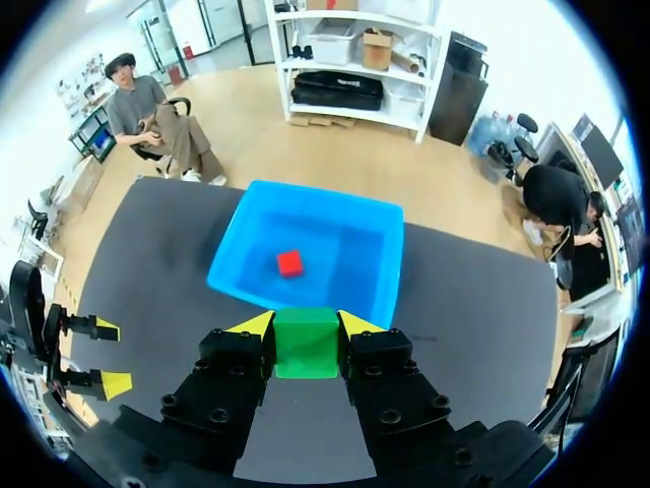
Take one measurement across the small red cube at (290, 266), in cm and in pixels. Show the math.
True size ≈ 3.5 cm
Edge pixels: (287, 252), (293, 277)
Apparent size = sqrt((293 - 287)^2 + (277 - 252)^2) = 26 px
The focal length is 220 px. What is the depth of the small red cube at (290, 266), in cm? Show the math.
Depth = focal length * true size / apparent size = 220 * 3.5 / 26 = 29.6 cm
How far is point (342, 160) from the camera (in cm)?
138.6
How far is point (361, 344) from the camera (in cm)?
7.6
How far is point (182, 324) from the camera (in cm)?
28.6
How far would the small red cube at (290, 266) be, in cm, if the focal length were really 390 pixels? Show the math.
Depth = focal length * true size / apparent size = 390 * 3.5 / 26 = 52.5 cm
